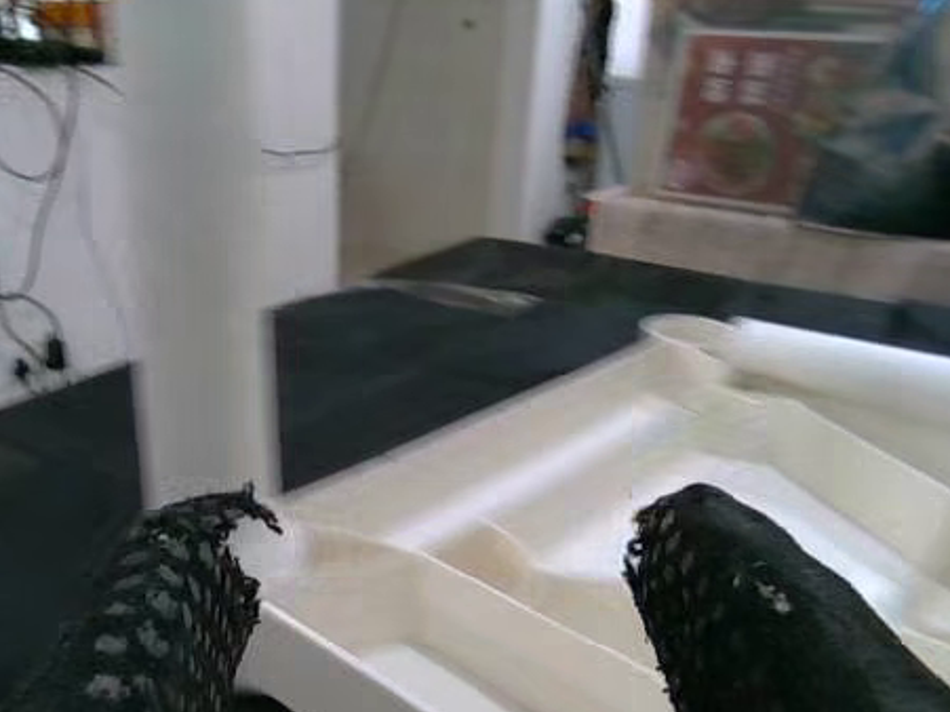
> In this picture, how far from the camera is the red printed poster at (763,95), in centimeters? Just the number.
91.4
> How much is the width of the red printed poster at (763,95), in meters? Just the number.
0.167
